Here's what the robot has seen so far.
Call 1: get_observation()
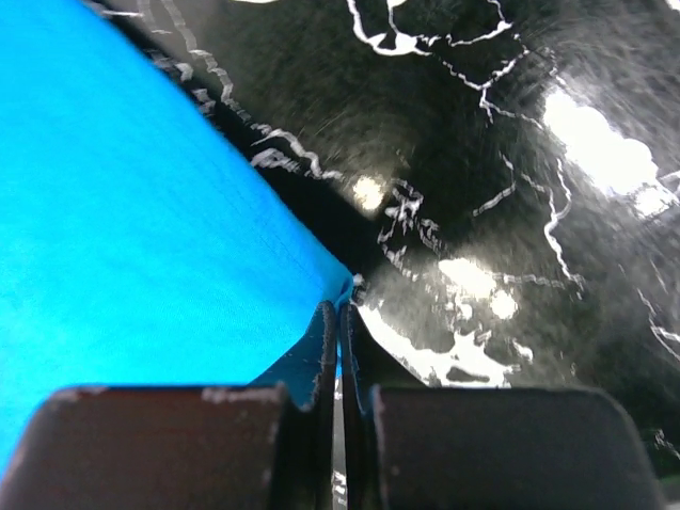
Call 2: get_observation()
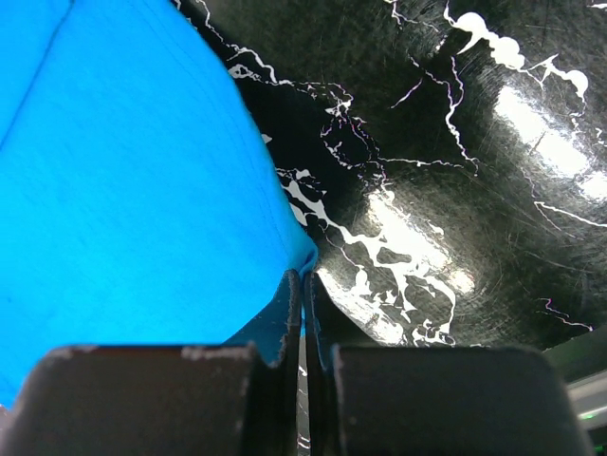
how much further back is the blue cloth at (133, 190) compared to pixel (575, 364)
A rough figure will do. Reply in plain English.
Approximately 5cm.
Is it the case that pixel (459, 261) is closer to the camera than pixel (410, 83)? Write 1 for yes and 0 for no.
0
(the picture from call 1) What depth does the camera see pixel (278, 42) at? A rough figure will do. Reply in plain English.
It's roughly 13cm from the lens.
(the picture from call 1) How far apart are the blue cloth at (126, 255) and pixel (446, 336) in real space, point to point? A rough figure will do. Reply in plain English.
Around 14cm.
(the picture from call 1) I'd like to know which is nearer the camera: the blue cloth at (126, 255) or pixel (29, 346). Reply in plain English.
The blue cloth at (126, 255), it seems.
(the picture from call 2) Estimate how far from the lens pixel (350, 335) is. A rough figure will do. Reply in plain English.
It's about 9cm away.
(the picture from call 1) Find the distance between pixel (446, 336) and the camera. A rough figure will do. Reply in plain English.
It's about 17cm away.
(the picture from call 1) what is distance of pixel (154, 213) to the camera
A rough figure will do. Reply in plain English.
Pixel (154, 213) sits about 17cm away.
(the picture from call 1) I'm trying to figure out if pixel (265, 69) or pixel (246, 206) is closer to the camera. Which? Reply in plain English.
I'd say pixel (265, 69).
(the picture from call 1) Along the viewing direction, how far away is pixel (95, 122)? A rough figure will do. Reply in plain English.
16cm or so.
